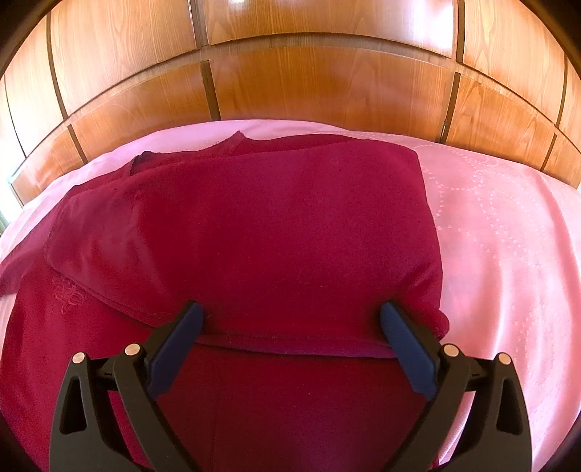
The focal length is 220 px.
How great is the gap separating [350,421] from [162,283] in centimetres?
13.1

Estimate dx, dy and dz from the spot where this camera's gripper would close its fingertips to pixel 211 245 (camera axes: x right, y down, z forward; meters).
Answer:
(-0.049, -0.035, 0.002)

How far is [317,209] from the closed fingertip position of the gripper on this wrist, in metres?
0.059

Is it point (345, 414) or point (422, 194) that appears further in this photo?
point (422, 194)

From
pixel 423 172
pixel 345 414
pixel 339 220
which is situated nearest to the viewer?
pixel 345 414

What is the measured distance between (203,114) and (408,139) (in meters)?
0.328

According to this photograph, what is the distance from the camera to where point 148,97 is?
0.901 feet

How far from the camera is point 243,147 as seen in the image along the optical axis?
0.701 ft

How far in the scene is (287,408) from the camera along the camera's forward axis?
3.40 inches

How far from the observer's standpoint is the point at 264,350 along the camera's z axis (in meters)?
0.103

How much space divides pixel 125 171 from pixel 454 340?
35.5 cm

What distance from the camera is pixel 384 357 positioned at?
9.5 centimetres

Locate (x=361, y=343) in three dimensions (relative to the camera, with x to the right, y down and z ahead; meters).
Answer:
(0.035, 0.049, 0.099)

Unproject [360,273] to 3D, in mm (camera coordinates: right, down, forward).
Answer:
(37, 16, 115)

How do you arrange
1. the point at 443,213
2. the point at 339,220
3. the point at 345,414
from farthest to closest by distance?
the point at 443,213 → the point at 339,220 → the point at 345,414

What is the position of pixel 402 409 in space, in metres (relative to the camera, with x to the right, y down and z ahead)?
(0.056, 0.083, 0.078)

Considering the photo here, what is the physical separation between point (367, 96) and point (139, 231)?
0.344 meters

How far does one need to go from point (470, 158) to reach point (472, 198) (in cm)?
12.9

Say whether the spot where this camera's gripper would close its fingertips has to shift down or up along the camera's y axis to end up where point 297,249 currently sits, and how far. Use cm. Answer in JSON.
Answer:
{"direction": "up", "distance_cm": 3.3}

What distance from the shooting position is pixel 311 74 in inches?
10.20

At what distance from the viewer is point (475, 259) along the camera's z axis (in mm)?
134

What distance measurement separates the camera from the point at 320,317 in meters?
0.108

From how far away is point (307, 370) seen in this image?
98 millimetres

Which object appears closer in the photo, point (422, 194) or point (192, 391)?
point (192, 391)

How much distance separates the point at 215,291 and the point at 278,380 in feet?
0.193

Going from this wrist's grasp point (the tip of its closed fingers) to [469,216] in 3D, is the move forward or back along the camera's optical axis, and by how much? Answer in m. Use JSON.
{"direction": "forward", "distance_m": 0.032}

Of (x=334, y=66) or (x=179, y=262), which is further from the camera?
(x=334, y=66)
